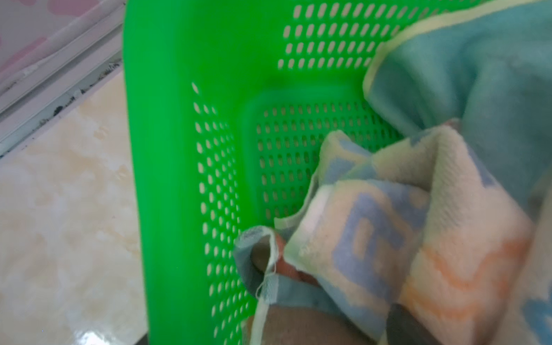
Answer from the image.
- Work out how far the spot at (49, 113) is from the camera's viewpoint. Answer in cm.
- Roughly 16.7 cm.
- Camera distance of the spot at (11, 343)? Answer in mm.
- The spot at (11, 343) sits about 148 mm away.
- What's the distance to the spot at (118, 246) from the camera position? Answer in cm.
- I'd estimate 16.1 cm.
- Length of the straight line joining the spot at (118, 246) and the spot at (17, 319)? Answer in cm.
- Best guess: 6.9 cm.
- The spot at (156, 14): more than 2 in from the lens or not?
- yes
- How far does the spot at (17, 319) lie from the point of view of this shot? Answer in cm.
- Its depth is about 15.0 cm.
